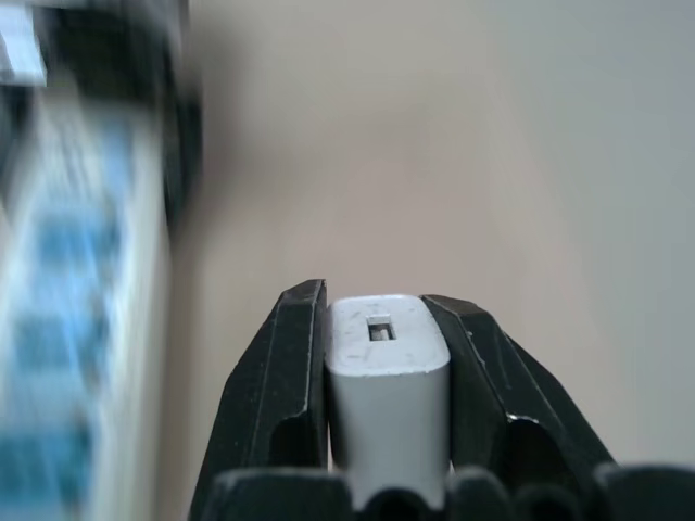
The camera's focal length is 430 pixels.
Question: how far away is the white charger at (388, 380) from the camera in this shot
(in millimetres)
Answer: Close to 71 mm.

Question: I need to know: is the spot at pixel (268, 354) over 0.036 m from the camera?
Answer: Yes

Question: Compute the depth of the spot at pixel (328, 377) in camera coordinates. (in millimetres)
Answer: That's 72 mm.

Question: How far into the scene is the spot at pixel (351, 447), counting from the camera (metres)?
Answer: Approximately 0.075 m.

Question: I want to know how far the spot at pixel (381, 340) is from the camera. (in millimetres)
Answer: About 79 mm.

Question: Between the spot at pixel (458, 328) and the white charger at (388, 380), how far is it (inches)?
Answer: Roughly 0.6 in in a straight line.

